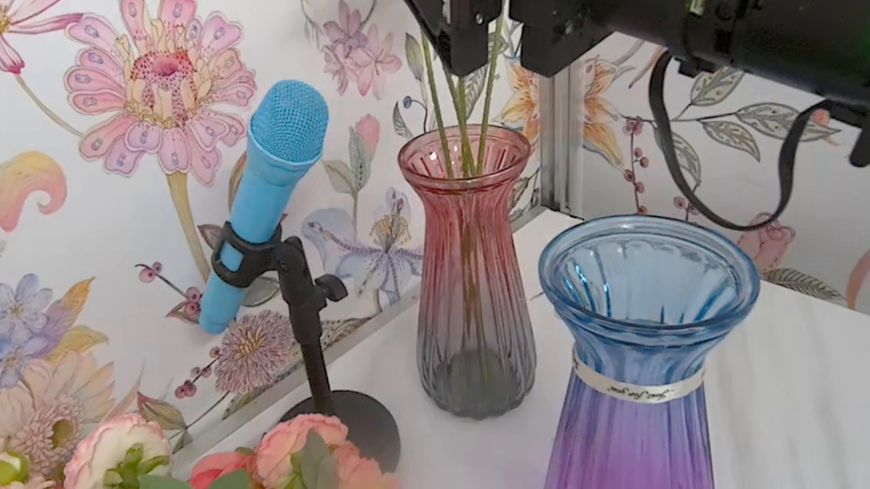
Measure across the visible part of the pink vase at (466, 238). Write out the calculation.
Physical size ~ 22.4 cm
Edges: (464, 127), (471, 417)
Size in pixels = sqrt((471 - 464)**2 + (417 - 127)**2) = 290 px
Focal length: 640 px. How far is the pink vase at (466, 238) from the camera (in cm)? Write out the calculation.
Depth = focal length * physical size / size in pixels = 640 * 22.4 / 290 = 49.4 cm
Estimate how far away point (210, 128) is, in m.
0.526
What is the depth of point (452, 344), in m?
0.525
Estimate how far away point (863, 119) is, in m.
0.200
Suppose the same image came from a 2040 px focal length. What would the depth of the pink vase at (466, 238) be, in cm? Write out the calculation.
Depth = focal length * physical size / size in pixels = 2040 * 22.4 / 290 = 157.6 cm
